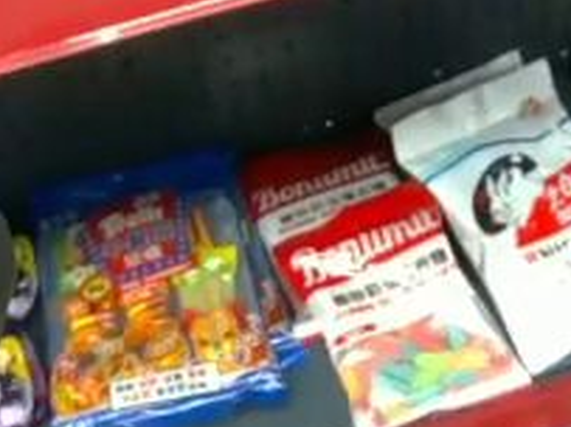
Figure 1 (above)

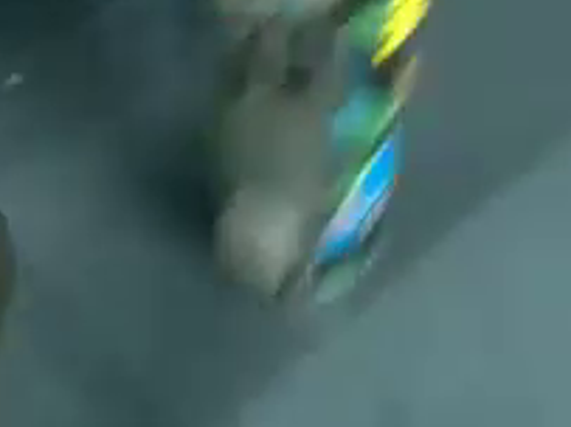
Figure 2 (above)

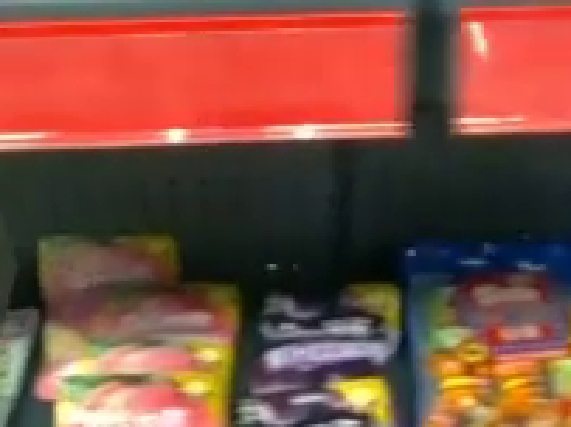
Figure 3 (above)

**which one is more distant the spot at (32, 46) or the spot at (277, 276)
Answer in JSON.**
{"estimate": "spot at (277, 276)"}

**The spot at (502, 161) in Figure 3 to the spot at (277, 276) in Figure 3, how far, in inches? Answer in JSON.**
{"estimate_in": 8.1}

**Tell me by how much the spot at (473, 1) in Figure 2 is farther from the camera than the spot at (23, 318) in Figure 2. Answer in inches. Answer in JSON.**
{"estimate_in": 4.6}

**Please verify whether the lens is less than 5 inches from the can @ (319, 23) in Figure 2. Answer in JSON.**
{"estimate": false}

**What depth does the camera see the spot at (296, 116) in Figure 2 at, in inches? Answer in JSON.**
{"estimate_in": 11.2}

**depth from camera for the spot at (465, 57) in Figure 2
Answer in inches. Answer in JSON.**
{"estimate_in": 17.5}

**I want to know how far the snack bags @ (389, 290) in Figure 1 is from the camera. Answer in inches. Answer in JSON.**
{"estimate_in": 25.6}

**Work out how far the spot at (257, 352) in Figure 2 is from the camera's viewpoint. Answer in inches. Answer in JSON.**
{"estimate_in": 13.5}

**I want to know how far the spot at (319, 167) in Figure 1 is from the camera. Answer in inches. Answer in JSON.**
{"estimate_in": 30.3}

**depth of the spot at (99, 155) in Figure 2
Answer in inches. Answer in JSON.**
{"estimate_in": 16.0}

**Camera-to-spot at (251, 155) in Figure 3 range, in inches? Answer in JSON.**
{"estimate_in": 28.2}

